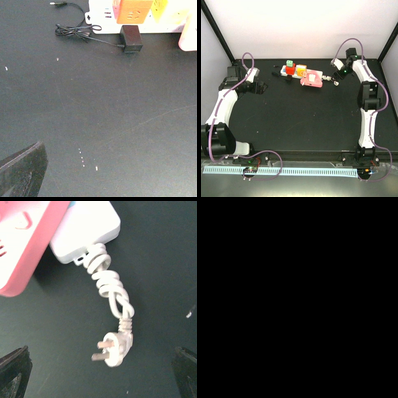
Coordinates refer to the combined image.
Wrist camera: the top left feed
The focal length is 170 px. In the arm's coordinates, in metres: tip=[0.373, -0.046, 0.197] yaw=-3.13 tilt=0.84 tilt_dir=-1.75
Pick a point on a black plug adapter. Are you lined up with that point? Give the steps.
Black plug adapter: pixel (131, 38)
Spot straight below the gripper: (99, 159)
Error right in the picture ≈ 0.047 m
Error up in the picture ≈ 0.219 m
Picture right, in the arm's axes = (cos(yaw), sin(yaw)) = (cos(-3.13), sin(-3.13)) = (-1.000, -0.012)
Picture up, in the arm's axes = (-sin(yaw), cos(yaw)) = (0.012, -1.000)
Move = error right × picture right + error up × picture up = 0.047 × (-1.000, -0.012) + 0.219 × (0.012, -1.000) = (-0.044, -0.220) m
Goal = tip + move = (0.373, -0.046) + (-0.044, -0.220) = (0.329, -0.266) m
Distance to move = √((-0.044)² + (-0.220)²) = 0.224 m
Lined up (within 0.02 m)? 0.224 ≥ 0.02, so no
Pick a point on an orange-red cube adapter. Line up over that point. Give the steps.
Orange-red cube adapter: pixel (134, 8)
Spot straight below the gripper: (99, 159)
Error right in the picture ≈ 0.043 m
Error up in the picture ≈ 0.252 m
Picture right, in the arm's axes = (cos(yaw), sin(yaw)) = (cos(-3.13), sin(-3.13)) = (-1.000, -0.012)
Picture up, in the arm's axes = (-sin(yaw), cos(yaw)) = (0.012, -1.000)
Move = error right × picture right + error up × picture up = 0.043 × (-1.000, -0.012) + 0.252 × (0.012, -1.000) = (-0.040, -0.253) m
Goal = tip + move = (0.373, -0.046) + (-0.040, -0.253) = (0.333, -0.299) m
Distance to move = √((-0.040)² + (-0.253)²) = 0.256 m
Lined up before moving (within 0.02 m)? 0.256 ≥ 0.02, so no
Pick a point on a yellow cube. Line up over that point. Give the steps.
Yellow cube: pixel (162, 4)
Spot straight below the gripper: (99, 159)
Error right in the picture ≈ 0.097 m
Error up in the picture ≈ 0.275 m
Picture right, in the arm's axes = (cos(yaw), sin(yaw)) = (cos(-3.13), sin(-3.13)) = (-1.000, -0.012)
Picture up, in the arm's axes = (-sin(yaw), cos(yaw)) = (0.012, -1.000)
Move = error right × picture right + error up × picture up = 0.097 × (-1.000, -0.012) + 0.275 × (0.012, -1.000) = (-0.094, -0.276) m
Goal = tip + move = (0.373, -0.046) + (-0.094, -0.276) = (0.279, -0.322) m
Distance to move = √((-0.094)² + (-0.276)²) = 0.292 m
Lined up before moving (within 0.02 m)? 0.292 ≥ 0.02, so no
